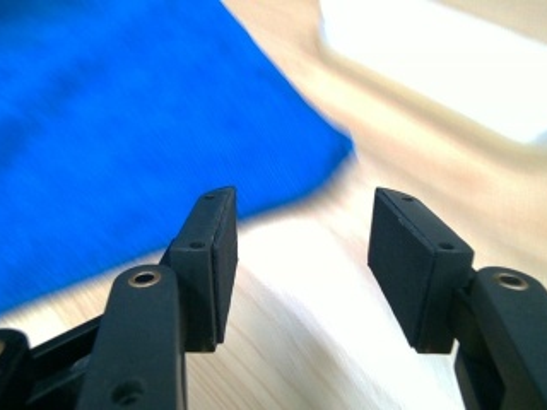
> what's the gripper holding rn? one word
Nothing
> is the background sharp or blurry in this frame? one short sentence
The background is blurry.
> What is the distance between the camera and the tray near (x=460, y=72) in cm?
21.1
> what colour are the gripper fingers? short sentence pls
The gripper fingers are black.
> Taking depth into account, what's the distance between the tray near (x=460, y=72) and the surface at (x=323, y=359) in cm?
17.8
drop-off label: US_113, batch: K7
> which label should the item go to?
Label US_113
